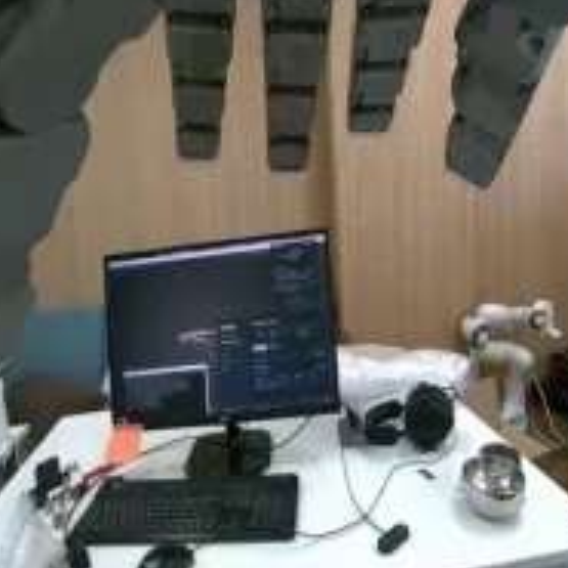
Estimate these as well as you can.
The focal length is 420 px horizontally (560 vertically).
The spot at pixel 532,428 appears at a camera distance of 266.6 centimeters.
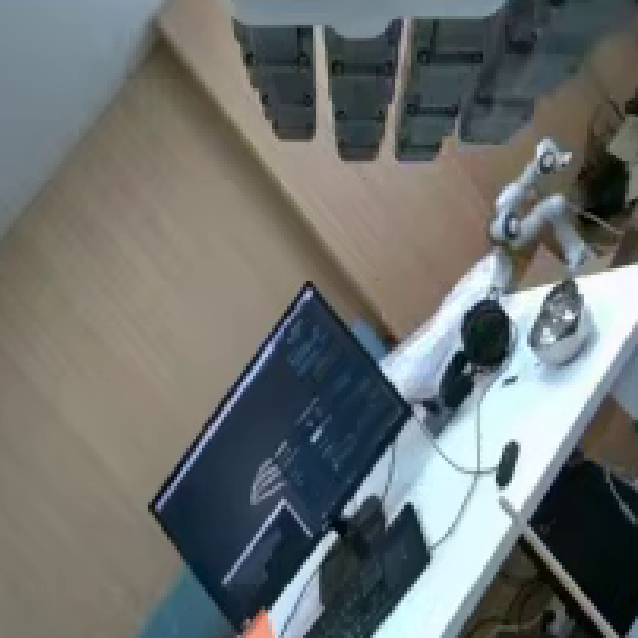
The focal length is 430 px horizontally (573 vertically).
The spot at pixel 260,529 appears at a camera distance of 96.9 centimeters.
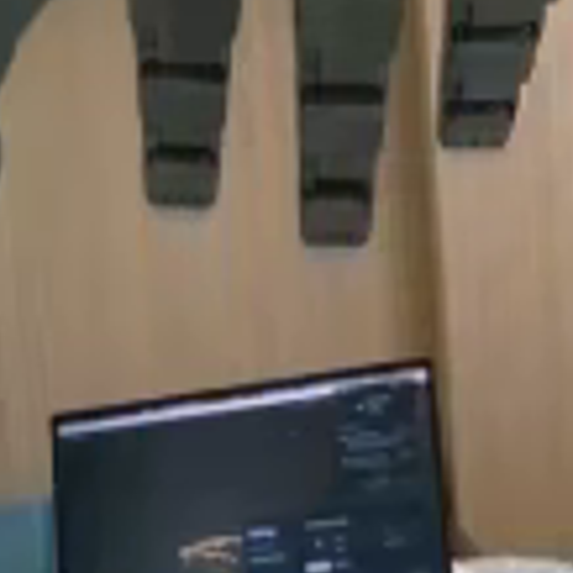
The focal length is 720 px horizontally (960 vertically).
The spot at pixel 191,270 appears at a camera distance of 274.5 centimeters.
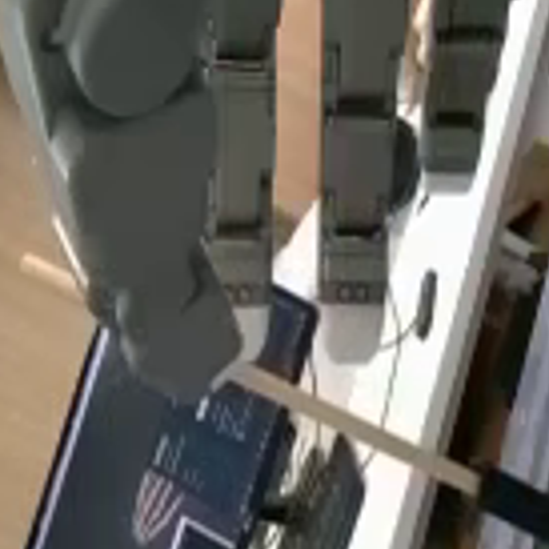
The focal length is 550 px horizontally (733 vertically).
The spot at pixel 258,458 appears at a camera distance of 87.4 centimeters.
